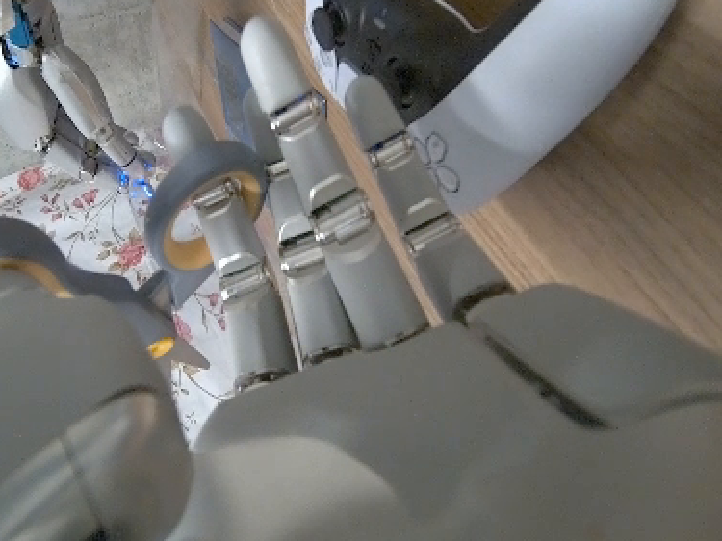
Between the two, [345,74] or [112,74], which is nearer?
[345,74]

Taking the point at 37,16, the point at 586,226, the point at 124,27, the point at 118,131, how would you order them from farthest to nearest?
the point at 124,27, the point at 118,131, the point at 37,16, the point at 586,226

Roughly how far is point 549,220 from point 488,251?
0.138ft

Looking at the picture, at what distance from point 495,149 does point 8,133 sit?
345 millimetres

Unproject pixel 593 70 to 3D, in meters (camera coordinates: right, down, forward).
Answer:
(0.065, -0.054, 0.142)

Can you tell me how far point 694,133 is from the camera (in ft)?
0.50

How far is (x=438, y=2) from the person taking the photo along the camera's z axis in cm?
17.0

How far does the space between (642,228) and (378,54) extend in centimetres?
11.3

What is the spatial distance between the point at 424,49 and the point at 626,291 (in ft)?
0.37

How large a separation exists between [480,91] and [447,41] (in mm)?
22

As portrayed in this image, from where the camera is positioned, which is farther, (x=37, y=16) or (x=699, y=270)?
(x=37, y=16)

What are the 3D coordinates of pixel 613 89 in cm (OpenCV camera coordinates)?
(8.2, -5.7, 16.6)

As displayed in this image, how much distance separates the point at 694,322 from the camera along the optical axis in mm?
174

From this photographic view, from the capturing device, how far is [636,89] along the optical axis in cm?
16.0

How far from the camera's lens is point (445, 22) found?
0.534 feet

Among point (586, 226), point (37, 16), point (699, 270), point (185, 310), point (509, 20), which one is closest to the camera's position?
point (509, 20)

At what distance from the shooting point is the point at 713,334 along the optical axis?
0.561ft

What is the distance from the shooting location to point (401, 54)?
0.556 feet

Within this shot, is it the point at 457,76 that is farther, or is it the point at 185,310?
the point at 185,310

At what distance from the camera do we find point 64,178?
2.668 feet

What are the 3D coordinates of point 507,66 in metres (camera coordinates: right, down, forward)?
(0.043, -0.059, 0.145)

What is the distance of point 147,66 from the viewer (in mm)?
917
